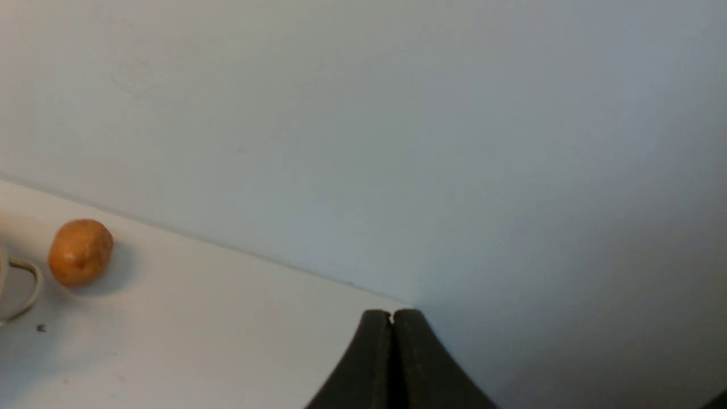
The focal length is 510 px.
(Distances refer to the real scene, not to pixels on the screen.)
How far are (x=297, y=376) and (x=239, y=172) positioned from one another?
9.71 inches

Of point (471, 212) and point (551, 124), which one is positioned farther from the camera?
point (471, 212)

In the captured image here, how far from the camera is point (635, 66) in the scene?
1.659 feet

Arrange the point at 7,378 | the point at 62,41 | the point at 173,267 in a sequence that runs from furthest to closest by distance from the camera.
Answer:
the point at 173,267 > the point at 62,41 > the point at 7,378

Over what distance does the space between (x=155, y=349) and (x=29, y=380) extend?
0.113m

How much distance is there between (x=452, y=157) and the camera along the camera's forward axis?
1.908 ft

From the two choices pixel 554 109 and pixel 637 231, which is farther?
pixel 637 231

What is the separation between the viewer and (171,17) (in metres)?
0.504

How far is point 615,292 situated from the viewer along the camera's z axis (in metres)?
0.705

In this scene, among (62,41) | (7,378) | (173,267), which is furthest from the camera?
(173,267)

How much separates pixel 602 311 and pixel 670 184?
0.221 meters

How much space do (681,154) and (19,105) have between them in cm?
73.3

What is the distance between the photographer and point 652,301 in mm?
713

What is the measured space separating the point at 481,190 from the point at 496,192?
0.057 ft

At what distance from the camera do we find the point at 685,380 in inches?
32.47

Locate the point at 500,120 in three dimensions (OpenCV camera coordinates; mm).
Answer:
(145, -96, 549)

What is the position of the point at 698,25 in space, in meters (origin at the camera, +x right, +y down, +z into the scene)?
(0.309, -0.171, 0.475)

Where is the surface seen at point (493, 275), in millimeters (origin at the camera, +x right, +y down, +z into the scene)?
(174, 87, 696)

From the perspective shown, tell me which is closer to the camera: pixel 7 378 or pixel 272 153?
pixel 7 378

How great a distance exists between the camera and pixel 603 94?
1.719ft

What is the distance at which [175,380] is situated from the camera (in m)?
0.521

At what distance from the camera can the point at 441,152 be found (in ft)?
1.897

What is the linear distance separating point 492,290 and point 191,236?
41.4 centimetres
